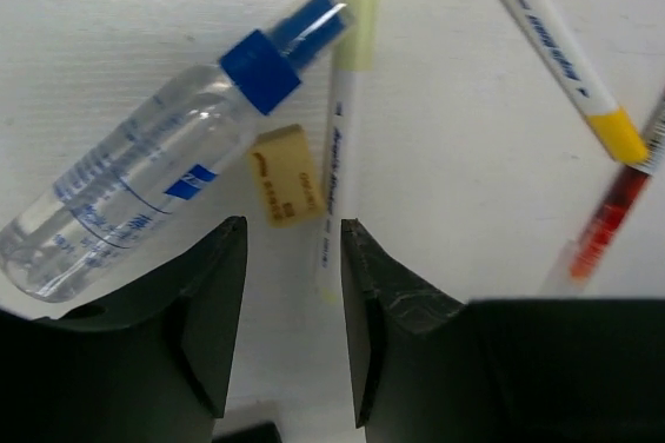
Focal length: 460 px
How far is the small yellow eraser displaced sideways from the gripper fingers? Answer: The arm's lateral step to align the jaws with the small yellow eraser is 0.4 cm to the left.
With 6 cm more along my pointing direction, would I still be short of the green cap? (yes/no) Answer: no
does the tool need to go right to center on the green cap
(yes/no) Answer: yes
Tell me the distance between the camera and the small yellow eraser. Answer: The distance between the lens and the small yellow eraser is 15.9 cm.
